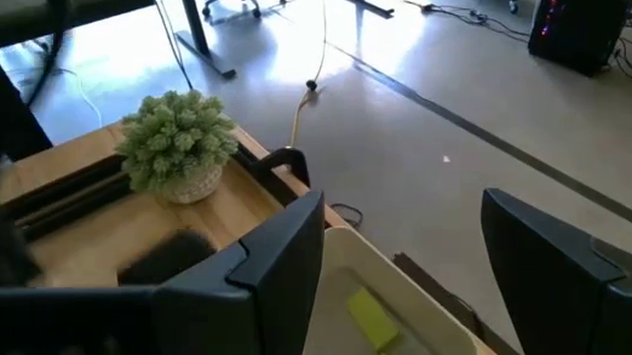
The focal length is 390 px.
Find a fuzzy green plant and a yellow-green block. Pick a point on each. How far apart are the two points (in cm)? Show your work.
Fuzzy green plant: at (178, 143), depth ~ 47.5 cm
Yellow-green block: at (378, 326), depth ~ 41.3 cm
Offset across the image ~ 30.9 cm
Depth offset = 47.5 - 41.3 = 6.2 cm
Straight-line distance = sqrt(offset across the image**2 + depth offset**2) = sqrt(30.9**2 + 6.2**2) = 31.5 cm
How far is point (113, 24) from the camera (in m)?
2.879
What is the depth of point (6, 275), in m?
0.171
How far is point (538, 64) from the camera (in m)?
2.673
